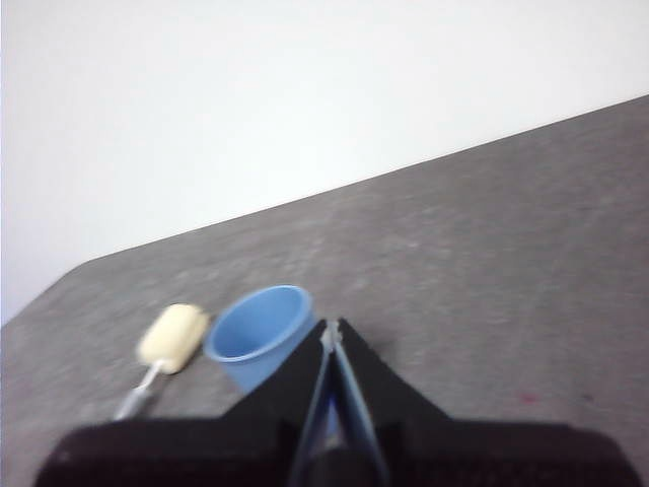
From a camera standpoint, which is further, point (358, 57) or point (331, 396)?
point (358, 57)

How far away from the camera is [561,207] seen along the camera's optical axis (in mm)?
501

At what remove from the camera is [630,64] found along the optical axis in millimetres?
641

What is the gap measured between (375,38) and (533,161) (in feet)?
0.97

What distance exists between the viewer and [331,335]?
116mm

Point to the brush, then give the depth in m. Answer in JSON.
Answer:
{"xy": [167, 346], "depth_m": 0.520}

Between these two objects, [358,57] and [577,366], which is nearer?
[577,366]

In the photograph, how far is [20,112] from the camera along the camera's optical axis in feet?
2.95

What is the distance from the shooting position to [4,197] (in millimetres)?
1025

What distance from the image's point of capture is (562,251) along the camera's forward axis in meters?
0.44

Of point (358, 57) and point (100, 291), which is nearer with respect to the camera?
point (358, 57)

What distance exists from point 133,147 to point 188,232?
196 mm

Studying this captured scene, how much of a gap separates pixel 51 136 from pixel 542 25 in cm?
89.9

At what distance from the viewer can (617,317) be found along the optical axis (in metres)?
0.35

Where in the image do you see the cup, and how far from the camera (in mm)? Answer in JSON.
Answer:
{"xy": [261, 329], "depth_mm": 381}

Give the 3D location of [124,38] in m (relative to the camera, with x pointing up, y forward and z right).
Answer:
(0.346, 0.778, -0.353)

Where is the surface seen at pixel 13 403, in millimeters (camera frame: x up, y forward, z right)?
(-216, 610, -426)

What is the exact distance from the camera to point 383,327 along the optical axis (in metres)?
0.45

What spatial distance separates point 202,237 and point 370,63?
45.2cm
